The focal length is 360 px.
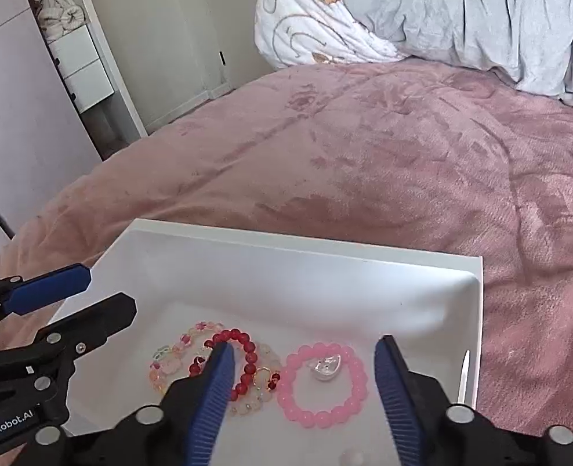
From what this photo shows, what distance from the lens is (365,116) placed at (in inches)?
21.21

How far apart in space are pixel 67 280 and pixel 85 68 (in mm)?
1669

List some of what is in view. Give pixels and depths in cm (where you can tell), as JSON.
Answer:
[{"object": "pink bead bracelet", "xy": [324, 392]}, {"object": "small pale bead", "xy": [353, 462], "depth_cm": 20.6}]

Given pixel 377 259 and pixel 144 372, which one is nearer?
pixel 377 259

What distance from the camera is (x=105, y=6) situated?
1.64 m

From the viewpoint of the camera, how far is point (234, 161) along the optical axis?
1.644 ft

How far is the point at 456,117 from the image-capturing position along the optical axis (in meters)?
0.50

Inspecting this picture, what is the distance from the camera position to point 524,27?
0.45 m

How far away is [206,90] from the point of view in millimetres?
2441

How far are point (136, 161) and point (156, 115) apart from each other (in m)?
1.97

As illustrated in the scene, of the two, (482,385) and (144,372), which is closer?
(482,385)

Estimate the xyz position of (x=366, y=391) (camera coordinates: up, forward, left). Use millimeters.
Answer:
(-118, 243, -59)

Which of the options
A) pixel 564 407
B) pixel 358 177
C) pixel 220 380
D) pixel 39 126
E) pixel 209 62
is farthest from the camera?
pixel 209 62

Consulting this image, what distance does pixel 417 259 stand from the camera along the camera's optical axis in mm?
207

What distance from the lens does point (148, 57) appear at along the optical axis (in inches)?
79.31

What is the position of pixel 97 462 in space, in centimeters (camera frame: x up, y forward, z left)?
(-5.1, 6.1, 4.4)

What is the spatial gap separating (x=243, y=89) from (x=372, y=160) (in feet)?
1.20

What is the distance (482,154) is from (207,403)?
1.557ft
